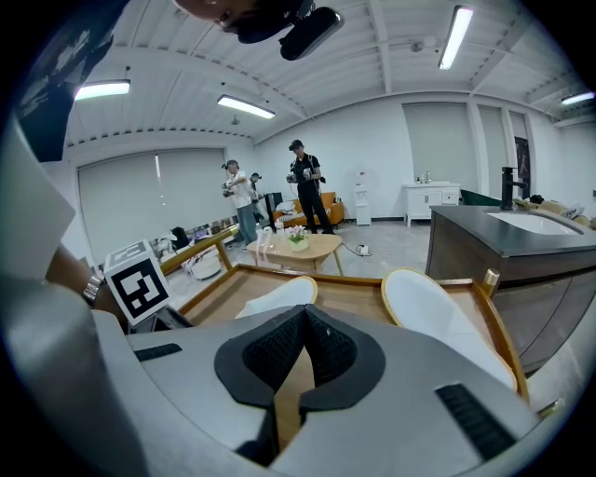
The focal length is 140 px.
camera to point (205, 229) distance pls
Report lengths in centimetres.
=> 291.1 centimetres.
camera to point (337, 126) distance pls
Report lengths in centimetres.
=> 255.0 centimetres.
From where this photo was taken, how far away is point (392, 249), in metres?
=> 1.687 metres.
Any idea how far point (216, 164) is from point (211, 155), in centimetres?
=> 26.7 centimetres.
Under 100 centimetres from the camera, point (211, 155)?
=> No.
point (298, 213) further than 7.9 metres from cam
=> No.
